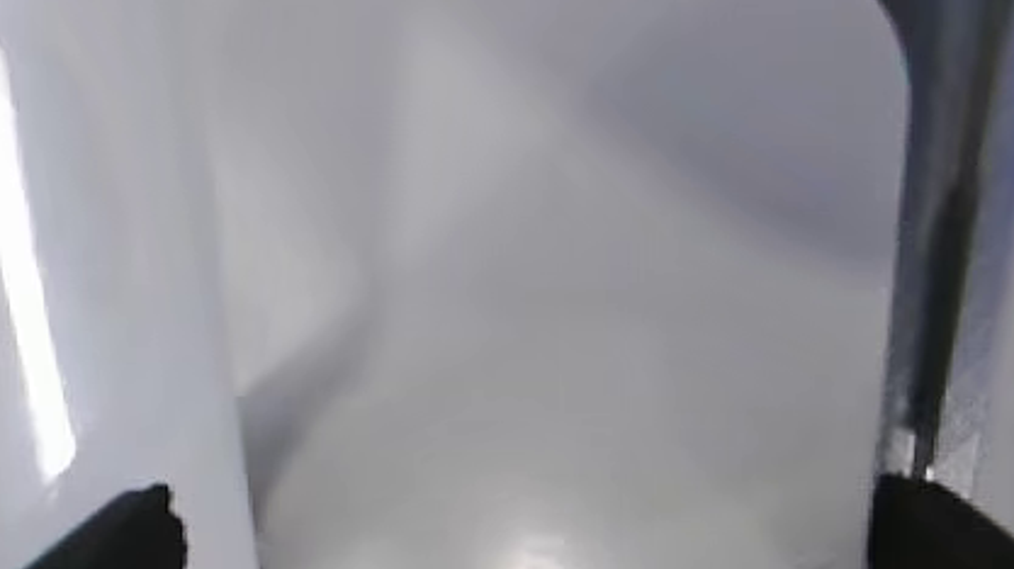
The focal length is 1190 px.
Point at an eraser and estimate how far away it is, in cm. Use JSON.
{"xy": [575, 336], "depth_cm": 10.7}
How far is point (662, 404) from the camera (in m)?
0.11
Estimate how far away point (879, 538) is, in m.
0.11
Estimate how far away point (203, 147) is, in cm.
14.4
